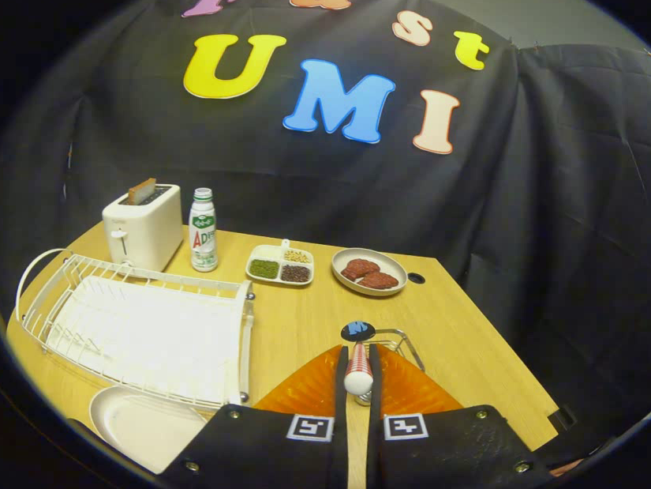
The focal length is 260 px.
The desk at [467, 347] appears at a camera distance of four hundred twenty millimetres.
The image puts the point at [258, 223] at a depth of eight hundred ninety-two millimetres.
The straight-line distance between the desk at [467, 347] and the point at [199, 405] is four hundred seventy-nine millimetres.
